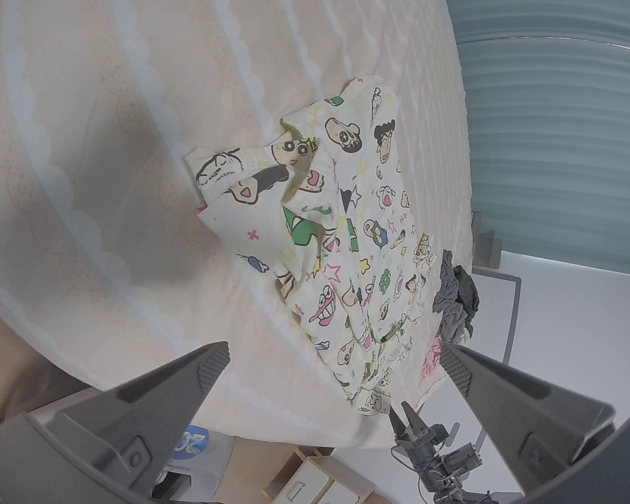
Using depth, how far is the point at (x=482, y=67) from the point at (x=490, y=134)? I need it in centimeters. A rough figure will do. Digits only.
44

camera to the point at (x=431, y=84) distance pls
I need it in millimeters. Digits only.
445

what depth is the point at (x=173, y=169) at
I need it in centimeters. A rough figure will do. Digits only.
13

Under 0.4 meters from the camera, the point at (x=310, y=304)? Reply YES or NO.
YES

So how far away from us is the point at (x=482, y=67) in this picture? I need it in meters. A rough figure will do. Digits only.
0.81

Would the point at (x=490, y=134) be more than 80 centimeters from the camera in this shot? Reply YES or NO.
YES

